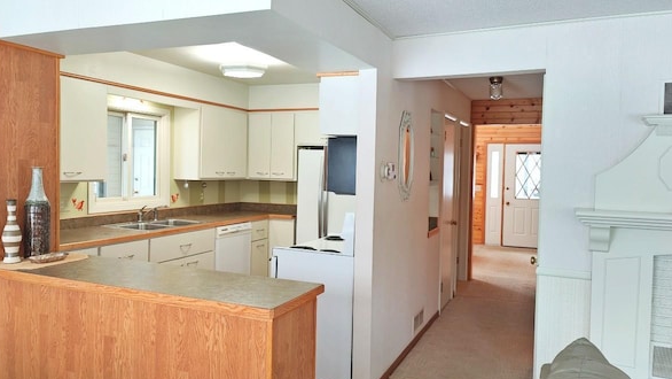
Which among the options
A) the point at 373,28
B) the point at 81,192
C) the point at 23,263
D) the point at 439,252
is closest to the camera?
the point at 23,263

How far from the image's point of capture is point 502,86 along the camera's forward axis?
204 inches

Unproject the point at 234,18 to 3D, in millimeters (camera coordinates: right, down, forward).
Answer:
(-416, -698, 2145)

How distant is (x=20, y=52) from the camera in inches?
108

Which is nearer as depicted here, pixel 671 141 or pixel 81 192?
pixel 671 141

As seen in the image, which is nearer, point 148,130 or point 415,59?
point 415,59

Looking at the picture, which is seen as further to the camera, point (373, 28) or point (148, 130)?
point (148, 130)

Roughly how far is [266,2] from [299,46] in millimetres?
650

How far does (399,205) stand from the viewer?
148 inches

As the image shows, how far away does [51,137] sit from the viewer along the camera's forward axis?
2.89 meters

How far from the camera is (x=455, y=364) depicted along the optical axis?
396 centimetres

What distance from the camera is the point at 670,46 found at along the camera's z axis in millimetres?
2819

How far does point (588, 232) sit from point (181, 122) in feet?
12.8

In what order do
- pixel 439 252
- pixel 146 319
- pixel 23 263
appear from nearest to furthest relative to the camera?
pixel 146 319 < pixel 23 263 < pixel 439 252

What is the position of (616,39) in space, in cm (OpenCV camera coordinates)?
(157, -84, 293)

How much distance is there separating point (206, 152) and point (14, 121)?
269 cm

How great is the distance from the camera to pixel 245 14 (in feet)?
6.81

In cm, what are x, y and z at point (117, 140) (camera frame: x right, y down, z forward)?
(-201, -45, 482)

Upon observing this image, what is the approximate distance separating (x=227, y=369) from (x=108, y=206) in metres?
3.04

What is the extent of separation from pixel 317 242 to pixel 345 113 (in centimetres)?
105

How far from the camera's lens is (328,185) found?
12.1 feet

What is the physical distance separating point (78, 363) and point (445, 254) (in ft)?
12.8

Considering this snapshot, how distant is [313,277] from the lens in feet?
11.8
